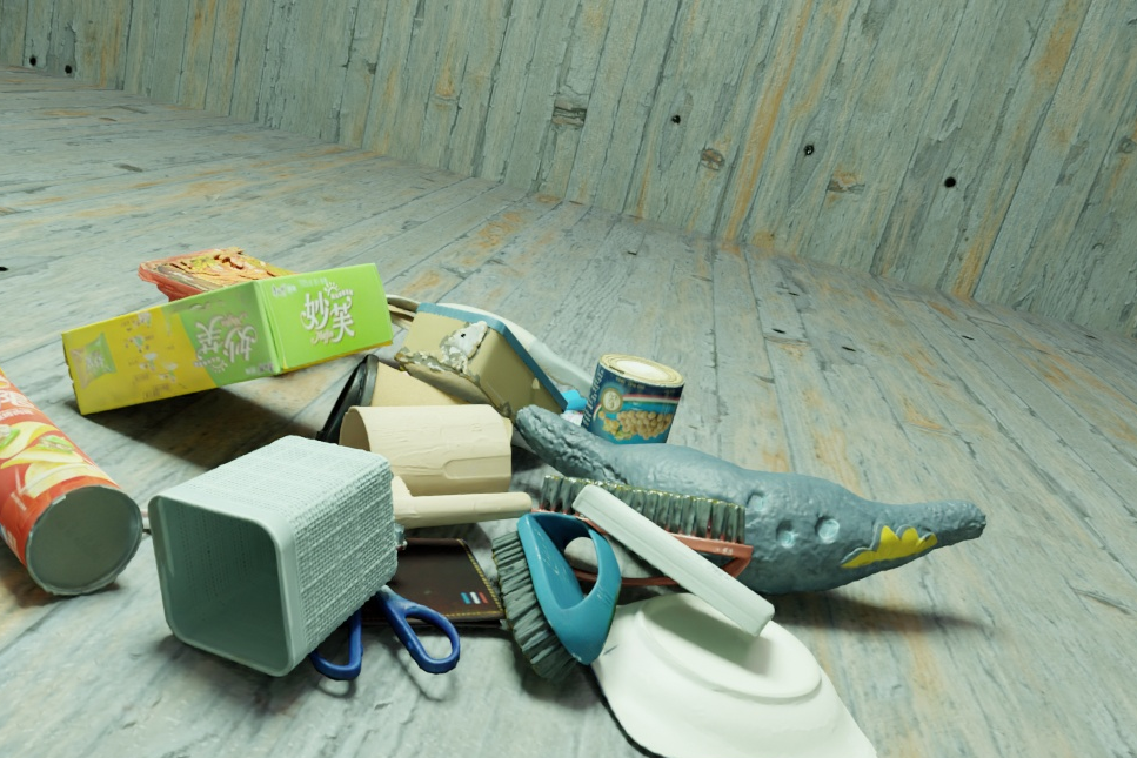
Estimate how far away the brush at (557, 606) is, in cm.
65.9
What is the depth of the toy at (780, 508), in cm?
80.2
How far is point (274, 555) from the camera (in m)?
0.549
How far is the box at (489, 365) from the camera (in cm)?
91.1
